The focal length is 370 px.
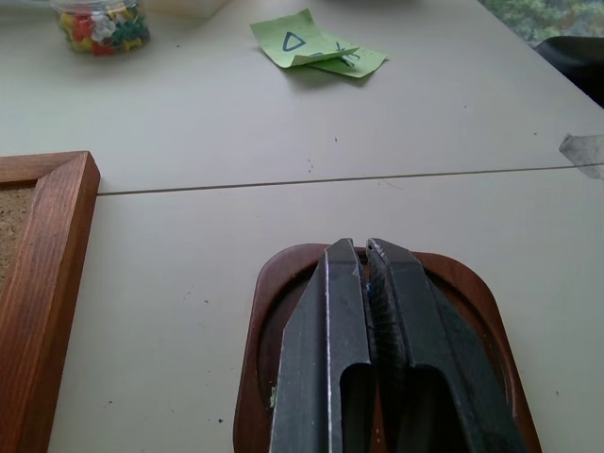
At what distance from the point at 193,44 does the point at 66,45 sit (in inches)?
3.81

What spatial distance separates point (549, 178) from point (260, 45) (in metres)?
0.237

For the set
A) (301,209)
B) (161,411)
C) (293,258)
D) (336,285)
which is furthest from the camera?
(301,209)

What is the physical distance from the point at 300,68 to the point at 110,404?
0.254 meters

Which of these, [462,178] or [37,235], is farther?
[462,178]

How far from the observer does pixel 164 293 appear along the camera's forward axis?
0.154 meters

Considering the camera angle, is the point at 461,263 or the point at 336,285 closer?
the point at 336,285

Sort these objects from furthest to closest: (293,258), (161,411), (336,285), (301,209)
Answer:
(301,209), (293,258), (161,411), (336,285)

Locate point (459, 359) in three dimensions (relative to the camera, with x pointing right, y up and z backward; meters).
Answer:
(0.026, -0.022, -0.060)

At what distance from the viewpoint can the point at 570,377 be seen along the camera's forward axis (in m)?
0.141

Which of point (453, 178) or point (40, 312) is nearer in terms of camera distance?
point (40, 312)

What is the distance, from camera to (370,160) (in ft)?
0.720

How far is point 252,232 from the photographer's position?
0.582 ft

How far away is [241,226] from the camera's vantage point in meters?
0.179

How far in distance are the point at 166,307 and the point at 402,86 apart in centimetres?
23.4

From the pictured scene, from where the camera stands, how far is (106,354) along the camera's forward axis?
0.136 metres

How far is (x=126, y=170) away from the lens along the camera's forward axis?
0.650 ft

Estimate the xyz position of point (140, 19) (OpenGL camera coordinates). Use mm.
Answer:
(-124, 162, -287)

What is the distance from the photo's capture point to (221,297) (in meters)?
0.154

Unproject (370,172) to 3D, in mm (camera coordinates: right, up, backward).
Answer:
(42, 31, -213)

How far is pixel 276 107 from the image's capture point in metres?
0.250

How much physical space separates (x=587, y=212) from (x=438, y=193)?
85 millimetres

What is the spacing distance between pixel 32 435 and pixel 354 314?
0.112m
